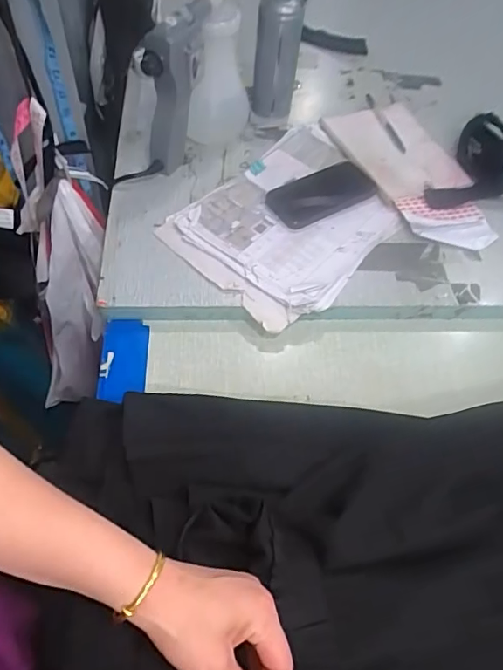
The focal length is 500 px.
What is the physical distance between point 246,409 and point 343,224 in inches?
11.46

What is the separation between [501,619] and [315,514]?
16.4cm

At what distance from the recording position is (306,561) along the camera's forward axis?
42.0 cm

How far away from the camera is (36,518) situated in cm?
31.5

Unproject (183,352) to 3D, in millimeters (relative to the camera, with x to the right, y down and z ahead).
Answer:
(-79, 21, 583)

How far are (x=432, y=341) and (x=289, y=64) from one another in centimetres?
48.0

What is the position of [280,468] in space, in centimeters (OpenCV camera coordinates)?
(2.8, 12.8, 47.7)

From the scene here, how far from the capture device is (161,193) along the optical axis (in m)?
0.69

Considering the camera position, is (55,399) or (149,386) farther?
(55,399)

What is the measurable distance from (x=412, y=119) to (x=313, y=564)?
0.69 m

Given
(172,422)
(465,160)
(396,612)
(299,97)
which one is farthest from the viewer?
(299,97)

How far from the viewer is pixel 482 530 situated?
0.43m

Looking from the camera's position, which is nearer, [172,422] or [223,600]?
[223,600]

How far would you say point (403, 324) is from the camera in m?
0.64

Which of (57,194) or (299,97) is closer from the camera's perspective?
(57,194)

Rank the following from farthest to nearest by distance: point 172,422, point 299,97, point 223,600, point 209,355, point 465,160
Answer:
point 299,97
point 465,160
point 209,355
point 172,422
point 223,600

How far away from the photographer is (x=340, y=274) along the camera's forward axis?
0.62 meters

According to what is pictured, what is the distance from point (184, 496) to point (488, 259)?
0.49 m

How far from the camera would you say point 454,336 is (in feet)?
2.04

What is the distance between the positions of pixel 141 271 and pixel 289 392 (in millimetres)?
231

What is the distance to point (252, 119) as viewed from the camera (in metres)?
0.76

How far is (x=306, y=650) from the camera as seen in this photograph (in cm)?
38.8

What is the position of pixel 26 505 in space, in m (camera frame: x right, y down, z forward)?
(-0.141, 0.107, 0.314)
